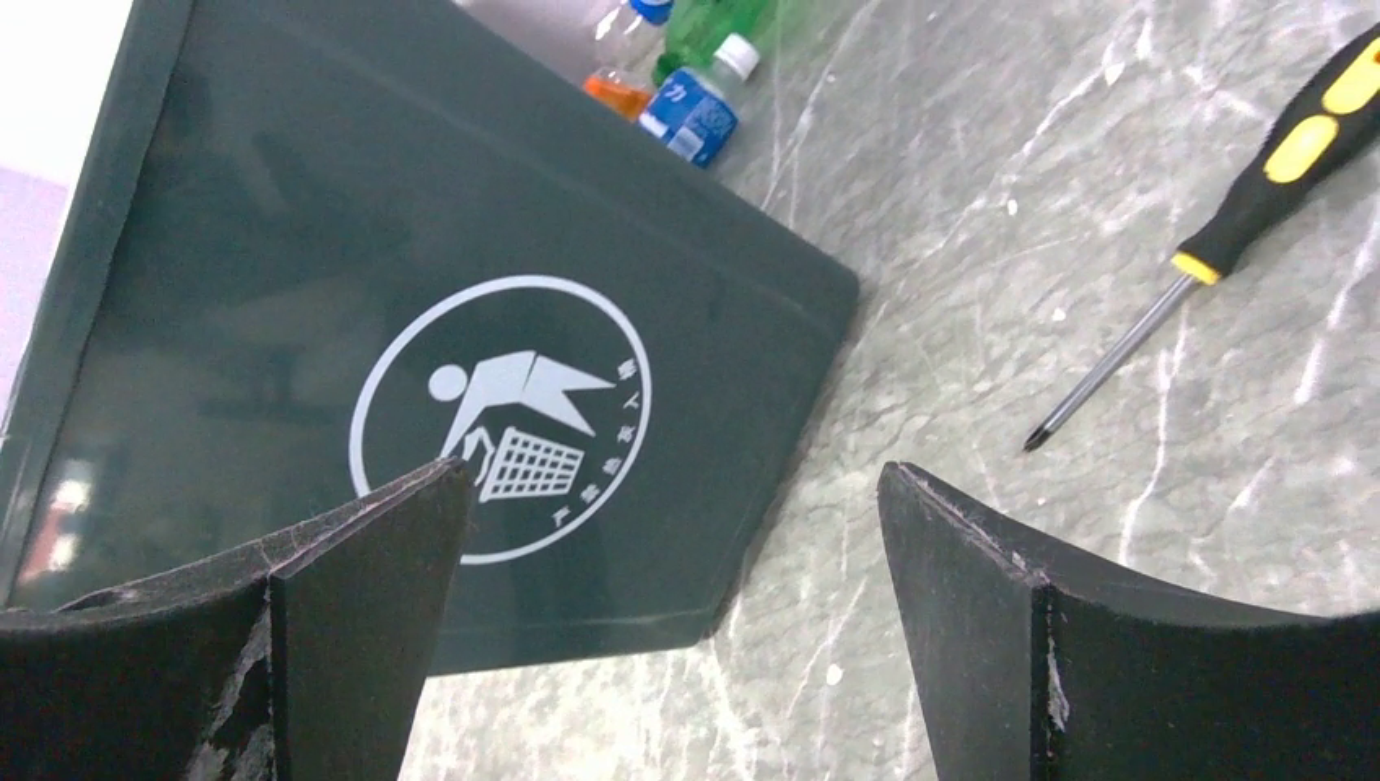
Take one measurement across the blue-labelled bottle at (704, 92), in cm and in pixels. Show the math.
Physical size ≈ 5.7 cm
Opposite edges: (675, 70), (736, 116)
Size in pixels = √((736 − 675)² + (116 − 70)²) = 76 px
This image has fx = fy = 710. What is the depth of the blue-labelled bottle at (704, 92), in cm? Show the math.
Depth = focal length × physical size / size in pixels = 710 × 5.7 / 76 = 53.2 cm
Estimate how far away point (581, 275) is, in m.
0.289
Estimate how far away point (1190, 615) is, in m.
0.066
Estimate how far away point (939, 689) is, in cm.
11.3
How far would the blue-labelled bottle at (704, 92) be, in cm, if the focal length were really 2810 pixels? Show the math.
Depth = focal length × physical size / size in pixels = 2810 × 5.7 / 76 = 210.8 cm
